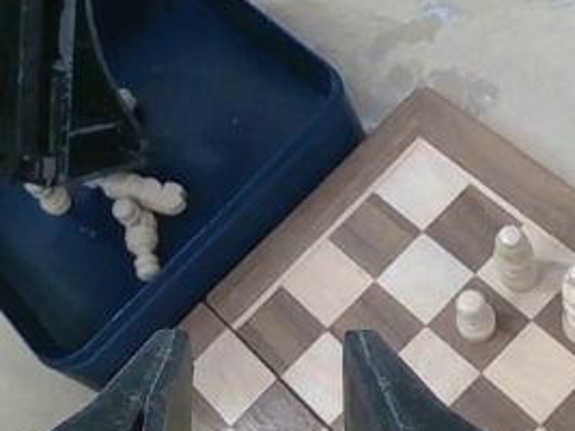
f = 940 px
Looking at the surface at 104,401 and the surface at 356,199, the one further back is the surface at 356,199.
From the look of it, the surface at 500,205 is 15.8 in from the camera.
The surface at 522,16 is at a depth of 18.5 in.
A string stretched from the surface at 500,205 to the surface at 423,59 would measure 4.2 in.
A string stretched from the surface at 104,401 to the surface at 522,16 would measure 15.9 in.
In camera coordinates, the surface at 384,93 has a depth of 18.7 in.
The z-distance from the camera to the surface at 423,59 is 18.8 in.
